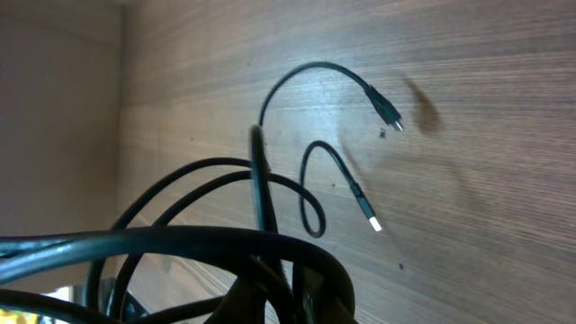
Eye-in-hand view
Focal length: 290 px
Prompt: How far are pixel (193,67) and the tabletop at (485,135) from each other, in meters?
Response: 0.490 m.

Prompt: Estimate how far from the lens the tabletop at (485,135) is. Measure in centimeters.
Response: 25.6 cm.

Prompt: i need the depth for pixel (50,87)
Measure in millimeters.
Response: 706 mm.

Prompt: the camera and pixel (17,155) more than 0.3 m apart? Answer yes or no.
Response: Yes.

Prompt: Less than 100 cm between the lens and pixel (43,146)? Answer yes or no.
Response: Yes.

